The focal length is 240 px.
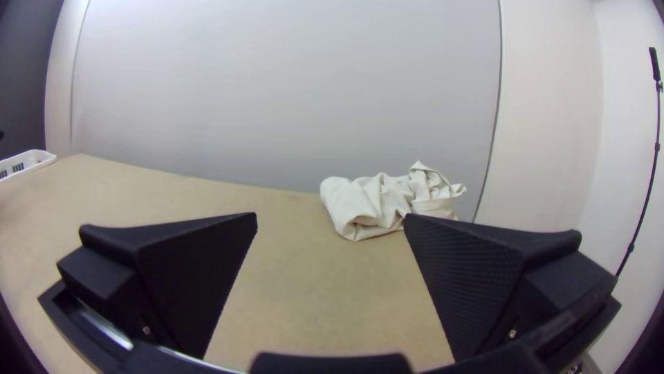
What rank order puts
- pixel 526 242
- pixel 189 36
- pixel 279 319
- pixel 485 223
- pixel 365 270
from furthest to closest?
1. pixel 485 223
2. pixel 189 36
3. pixel 365 270
4. pixel 279 319
5. pixel 526 242

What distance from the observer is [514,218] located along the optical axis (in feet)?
1.911

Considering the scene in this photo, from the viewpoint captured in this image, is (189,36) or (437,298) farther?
(189,36)

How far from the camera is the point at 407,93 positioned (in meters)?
0.637

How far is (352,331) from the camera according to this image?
0.632ft

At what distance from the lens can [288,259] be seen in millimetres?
304

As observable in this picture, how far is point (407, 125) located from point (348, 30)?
321 mm

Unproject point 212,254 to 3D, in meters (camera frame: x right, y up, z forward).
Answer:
(-0.040, -0.032, 0.067)

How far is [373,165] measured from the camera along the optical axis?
0.679m

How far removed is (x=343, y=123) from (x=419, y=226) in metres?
0.576

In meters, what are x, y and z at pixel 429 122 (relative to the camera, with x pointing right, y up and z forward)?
(0.285, 0.105, 0.656)

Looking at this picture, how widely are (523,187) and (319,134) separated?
660mm

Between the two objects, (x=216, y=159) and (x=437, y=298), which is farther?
(x=216, y=159)

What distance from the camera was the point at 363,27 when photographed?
1.952 feet

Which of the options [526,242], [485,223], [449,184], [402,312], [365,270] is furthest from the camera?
[485,223]

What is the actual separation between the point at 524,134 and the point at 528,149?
0.049 meters

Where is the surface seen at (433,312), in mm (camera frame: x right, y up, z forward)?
(117, -179, 216)

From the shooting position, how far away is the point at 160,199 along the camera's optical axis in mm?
395

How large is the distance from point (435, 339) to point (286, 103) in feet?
2.031

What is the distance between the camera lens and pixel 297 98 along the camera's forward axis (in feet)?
2.085

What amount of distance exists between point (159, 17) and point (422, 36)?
0.885 metres

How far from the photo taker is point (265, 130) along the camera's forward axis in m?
0.652

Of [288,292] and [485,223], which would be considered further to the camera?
[485,223]
